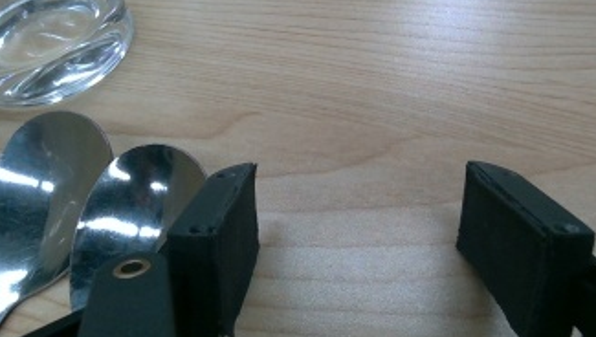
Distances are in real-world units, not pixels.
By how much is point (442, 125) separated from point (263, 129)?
2.29 inches

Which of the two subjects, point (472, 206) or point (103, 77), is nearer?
point (472, 206)

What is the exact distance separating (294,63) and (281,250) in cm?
7.1

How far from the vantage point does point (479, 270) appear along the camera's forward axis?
0.094 metres

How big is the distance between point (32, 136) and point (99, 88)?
42mm

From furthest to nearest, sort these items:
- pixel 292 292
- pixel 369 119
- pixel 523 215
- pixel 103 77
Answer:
pixel 103 77 > pixel 369 119 > pixel 292 292 > pixel 523 215

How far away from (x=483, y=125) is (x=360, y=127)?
3.9cm

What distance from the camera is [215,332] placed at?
0.069 m

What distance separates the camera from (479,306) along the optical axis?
0.313ft

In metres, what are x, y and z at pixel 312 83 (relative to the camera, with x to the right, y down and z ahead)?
(0.005, -0.030, 0.140)

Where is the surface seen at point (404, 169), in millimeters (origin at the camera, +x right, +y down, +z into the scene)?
(32, 0, 118)

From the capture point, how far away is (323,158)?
0.124 metres

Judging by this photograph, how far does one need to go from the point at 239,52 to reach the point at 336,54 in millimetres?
37

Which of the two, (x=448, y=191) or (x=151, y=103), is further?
(x=151, y=103)

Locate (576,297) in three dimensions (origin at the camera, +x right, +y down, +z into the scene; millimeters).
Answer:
(47, 22, 64)

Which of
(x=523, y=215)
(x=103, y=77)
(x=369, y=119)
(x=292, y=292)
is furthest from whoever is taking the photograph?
(x=103, y=77)

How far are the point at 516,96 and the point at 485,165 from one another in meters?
0.057

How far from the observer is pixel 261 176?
0.402 feet

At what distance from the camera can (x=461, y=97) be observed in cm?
13.0

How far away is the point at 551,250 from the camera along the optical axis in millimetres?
62

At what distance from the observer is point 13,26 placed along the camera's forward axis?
160 mm

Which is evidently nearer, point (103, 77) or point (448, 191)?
point (448, 191)

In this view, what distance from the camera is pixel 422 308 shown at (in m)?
0.097
